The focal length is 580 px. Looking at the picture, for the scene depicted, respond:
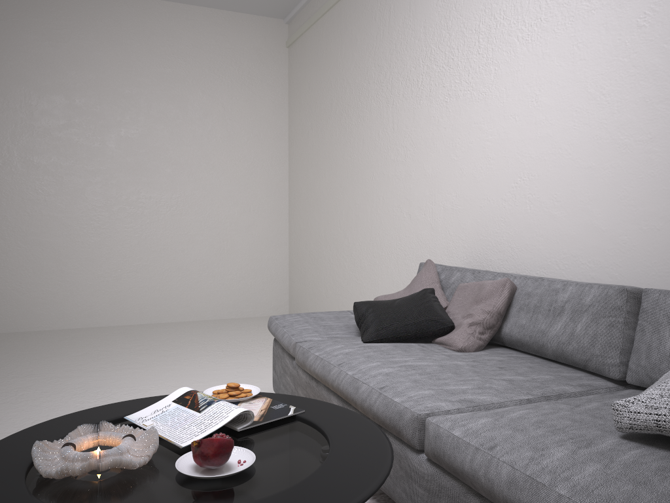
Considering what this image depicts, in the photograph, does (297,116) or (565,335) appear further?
(297,116)

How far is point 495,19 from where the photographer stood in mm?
3098

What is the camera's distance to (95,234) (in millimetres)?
5576

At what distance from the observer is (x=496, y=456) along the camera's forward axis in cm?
134

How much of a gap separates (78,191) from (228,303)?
182 centimetres

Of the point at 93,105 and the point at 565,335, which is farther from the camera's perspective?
the point at 93,105

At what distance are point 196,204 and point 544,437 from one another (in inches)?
202

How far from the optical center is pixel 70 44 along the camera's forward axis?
543 centimetres

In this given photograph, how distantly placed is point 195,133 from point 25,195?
167 cm

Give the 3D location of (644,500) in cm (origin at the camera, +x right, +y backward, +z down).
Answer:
(53, -107, 46)

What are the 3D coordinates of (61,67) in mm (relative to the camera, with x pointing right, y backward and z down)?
(-2769, -5403, -1717)

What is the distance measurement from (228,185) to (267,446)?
5.01 m

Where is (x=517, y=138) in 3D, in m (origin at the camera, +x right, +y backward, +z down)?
(0.81, -2.95, -0.58)

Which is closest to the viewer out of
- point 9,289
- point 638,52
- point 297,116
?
point 638,52

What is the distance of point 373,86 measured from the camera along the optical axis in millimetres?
4431

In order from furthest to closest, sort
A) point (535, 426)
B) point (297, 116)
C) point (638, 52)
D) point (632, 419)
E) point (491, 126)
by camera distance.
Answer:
point (297, 116) > point (491, 126) > point (638, 52) > point (535, 426) > point (632, 419)

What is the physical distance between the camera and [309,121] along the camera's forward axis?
5.74 m

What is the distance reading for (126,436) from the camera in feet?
4.23

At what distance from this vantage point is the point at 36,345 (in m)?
4.73

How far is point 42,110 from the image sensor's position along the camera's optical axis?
5.35 metres

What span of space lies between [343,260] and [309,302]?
100cm

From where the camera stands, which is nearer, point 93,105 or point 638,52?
point 638,52

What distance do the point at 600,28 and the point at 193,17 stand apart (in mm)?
4587
